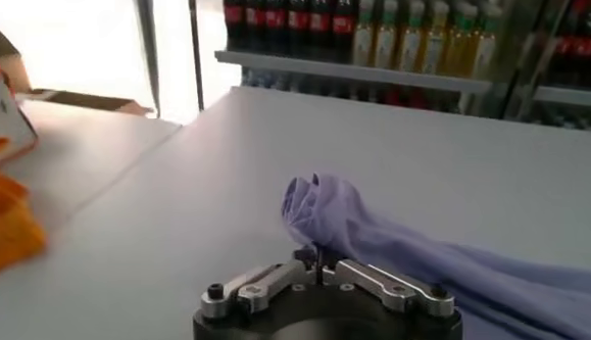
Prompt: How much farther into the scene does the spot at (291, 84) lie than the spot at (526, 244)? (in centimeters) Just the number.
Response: 96.5

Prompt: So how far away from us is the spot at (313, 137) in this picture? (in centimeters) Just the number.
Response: 48.2

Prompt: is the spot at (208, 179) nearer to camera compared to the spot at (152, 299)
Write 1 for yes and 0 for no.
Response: 0

